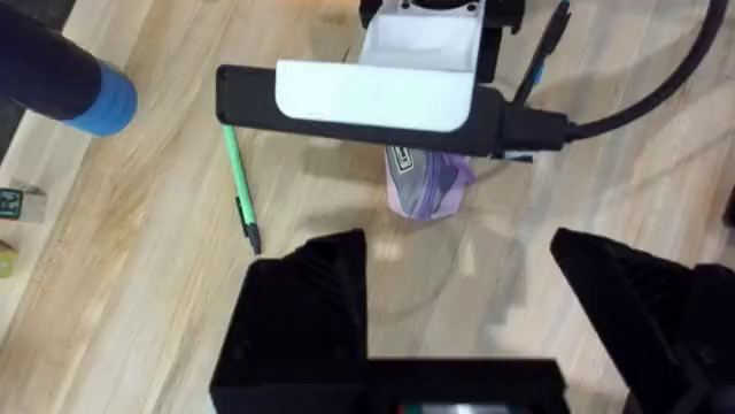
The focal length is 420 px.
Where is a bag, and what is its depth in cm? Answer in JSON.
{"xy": [430, 176], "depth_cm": 34.8}
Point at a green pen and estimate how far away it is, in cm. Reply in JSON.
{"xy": [244, 201], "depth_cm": 43.2}
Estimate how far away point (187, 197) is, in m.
0.445
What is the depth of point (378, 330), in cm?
41.8
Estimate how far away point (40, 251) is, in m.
0.451
